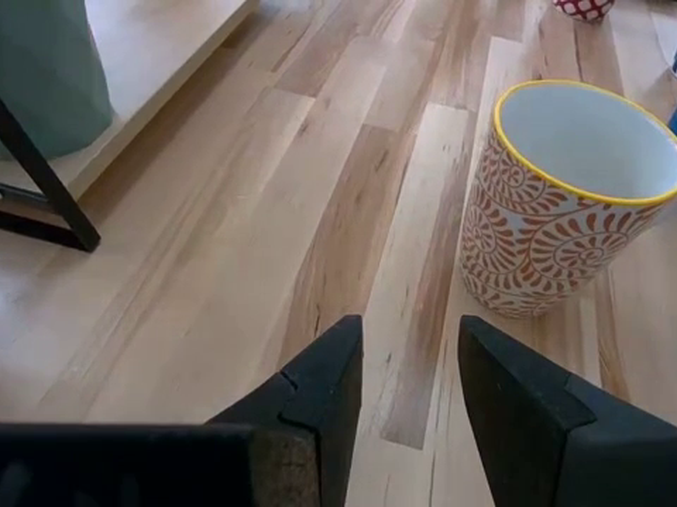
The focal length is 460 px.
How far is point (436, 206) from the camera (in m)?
0.31
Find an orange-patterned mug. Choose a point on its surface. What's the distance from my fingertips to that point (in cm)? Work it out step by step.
Where the fingertips would meet: pixel (417, 337), depth ≈ 11.0 cm
Orange-patterned mug: pixel (584, 175), depth ≈ 24.4 cm
Ahead = object depth − fingertip depth = 24.4 − 11.0 = 13.4 cm
Right of the fingertips ≈ 10.2 cm
Down from the fingertips ≈ -6.3 cm
Straight-line distance = √(ahead² + right² + down²) = √(13.4² + 10.2² + (-6.3)²) = 18.0 cm
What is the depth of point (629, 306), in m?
0.28
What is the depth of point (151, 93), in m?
0.28
